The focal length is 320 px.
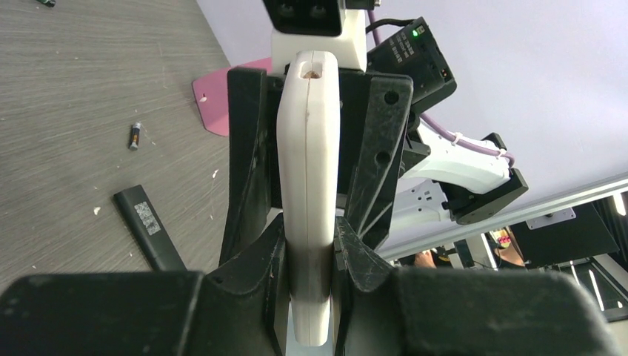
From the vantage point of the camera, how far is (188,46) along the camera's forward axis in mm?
652

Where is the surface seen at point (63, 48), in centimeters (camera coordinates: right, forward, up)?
(-31.2, 39.3, 16.2)

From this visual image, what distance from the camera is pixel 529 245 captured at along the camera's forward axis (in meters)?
0.947

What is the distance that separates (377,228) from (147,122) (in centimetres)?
41.2

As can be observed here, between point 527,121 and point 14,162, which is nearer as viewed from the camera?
point 14,162

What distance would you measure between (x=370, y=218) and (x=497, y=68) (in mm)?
698

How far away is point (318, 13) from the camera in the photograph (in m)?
0.157

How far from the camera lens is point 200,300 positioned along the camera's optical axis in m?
0.035

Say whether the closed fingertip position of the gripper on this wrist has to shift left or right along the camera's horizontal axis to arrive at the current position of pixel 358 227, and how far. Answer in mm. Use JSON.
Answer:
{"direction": "right", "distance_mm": 26}

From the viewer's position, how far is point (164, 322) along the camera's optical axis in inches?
1.22

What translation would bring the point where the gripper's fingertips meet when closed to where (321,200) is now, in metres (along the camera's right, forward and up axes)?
(0.005, -0.056, 0.012)

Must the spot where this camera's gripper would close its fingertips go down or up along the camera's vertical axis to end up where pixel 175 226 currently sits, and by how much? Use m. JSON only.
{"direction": "down", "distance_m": 0.049}

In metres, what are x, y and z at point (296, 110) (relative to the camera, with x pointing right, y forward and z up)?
(-0.004, 0.082, 0.017)

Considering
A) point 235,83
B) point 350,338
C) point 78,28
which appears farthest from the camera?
point 78,28

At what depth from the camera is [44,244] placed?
300mm

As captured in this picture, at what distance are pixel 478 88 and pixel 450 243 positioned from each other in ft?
1.236

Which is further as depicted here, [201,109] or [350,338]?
[201,109]

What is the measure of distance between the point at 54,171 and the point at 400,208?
458 millimetres

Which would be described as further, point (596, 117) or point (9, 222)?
point (596, 117)

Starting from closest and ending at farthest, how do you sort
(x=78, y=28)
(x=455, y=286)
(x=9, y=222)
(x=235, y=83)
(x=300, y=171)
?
(x=455, y=286) → (x=300, y=171) → (x=235, y=83) → (x=9, y=222) → (x=78, y=28)

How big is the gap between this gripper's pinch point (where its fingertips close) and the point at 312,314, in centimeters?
4.5

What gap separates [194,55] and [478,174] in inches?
22.78

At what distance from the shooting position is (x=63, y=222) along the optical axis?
12.61 inches

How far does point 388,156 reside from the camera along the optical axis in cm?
17.2

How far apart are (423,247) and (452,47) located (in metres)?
0.471

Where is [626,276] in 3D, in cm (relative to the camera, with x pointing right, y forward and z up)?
(345.5, 350.9, -107.8)

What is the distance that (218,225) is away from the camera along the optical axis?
530 mm
